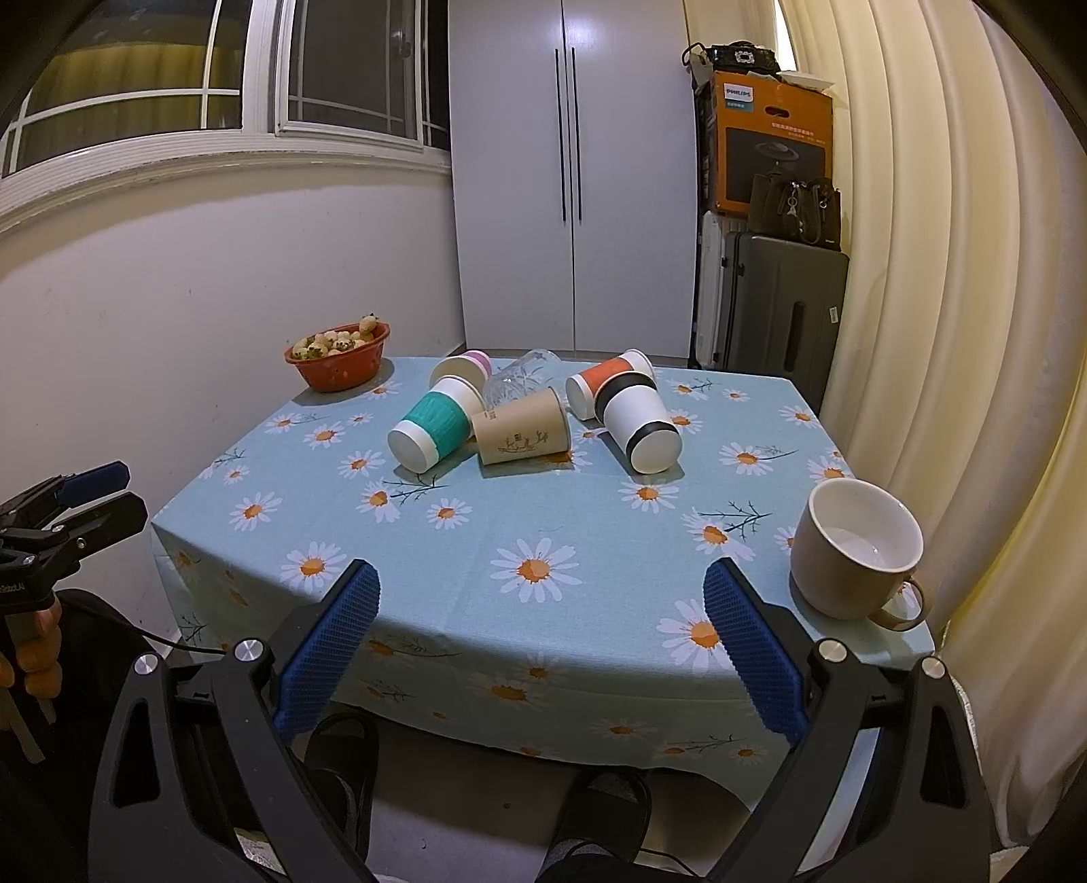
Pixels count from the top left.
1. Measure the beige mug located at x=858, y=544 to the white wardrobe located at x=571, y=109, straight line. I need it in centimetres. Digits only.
174.3
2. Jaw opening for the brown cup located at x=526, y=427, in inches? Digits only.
2.2
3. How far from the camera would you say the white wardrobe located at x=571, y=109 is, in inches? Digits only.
48.7
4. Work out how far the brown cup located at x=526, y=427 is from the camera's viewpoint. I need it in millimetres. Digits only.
397
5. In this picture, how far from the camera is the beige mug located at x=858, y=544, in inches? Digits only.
10.3
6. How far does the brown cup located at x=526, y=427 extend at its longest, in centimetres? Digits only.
8.7
